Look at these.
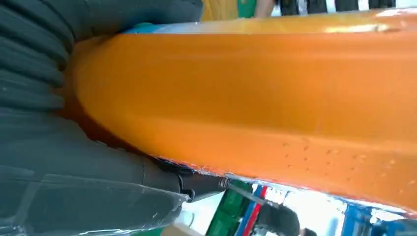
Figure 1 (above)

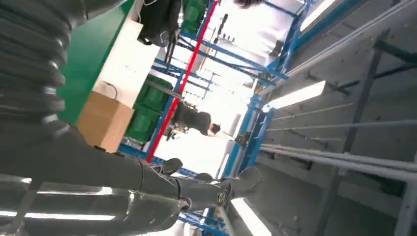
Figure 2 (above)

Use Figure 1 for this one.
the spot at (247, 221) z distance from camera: 5 feet
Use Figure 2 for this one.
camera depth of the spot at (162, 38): 3 feet
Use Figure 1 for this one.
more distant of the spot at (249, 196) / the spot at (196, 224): The spot at (249, 196)
